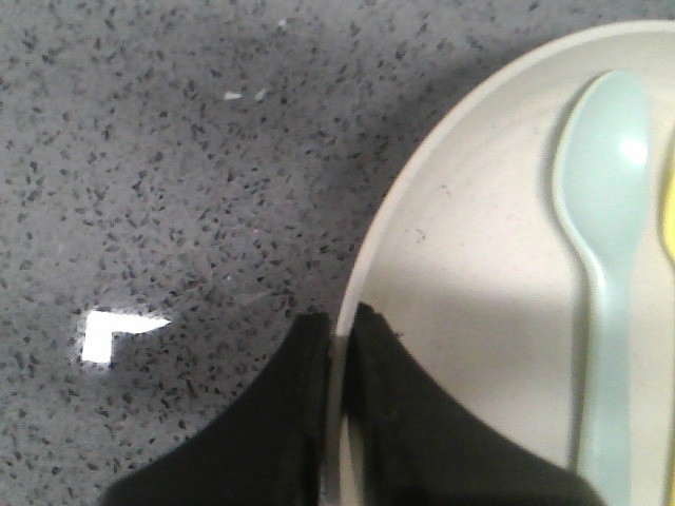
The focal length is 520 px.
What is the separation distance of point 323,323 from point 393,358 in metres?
0.02

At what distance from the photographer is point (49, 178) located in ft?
0.48

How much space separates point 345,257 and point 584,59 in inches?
3.43

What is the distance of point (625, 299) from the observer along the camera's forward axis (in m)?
0.17

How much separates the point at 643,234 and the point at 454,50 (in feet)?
0.28

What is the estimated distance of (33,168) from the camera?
14.7 centimetres

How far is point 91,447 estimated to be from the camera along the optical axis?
14.9 cm

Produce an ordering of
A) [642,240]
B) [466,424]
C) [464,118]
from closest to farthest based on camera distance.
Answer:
[466,424]
[464,118]
[642,240]

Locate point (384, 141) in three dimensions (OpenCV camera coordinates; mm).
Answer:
(14, -27, 160)

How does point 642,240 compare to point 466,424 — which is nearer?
point 466,424

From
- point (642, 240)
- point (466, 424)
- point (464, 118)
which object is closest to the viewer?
point (466, 424)

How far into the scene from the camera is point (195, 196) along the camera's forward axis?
0.15 metres

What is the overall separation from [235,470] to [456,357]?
10.9cm

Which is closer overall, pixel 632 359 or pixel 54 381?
pixel 54 381

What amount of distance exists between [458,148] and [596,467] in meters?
0.11

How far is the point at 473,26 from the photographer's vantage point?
0.16m

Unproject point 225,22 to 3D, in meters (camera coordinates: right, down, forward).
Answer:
(-0.034, -0.061, 0.154)

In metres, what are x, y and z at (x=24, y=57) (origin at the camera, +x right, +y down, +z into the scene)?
(-0.089, -0.049, 0.147)

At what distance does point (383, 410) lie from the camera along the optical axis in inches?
3.09

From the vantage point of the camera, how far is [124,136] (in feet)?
0.49

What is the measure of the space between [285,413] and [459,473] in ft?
0.09

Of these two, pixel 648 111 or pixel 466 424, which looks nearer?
pixel 466 424

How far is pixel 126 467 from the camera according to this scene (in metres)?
0.15
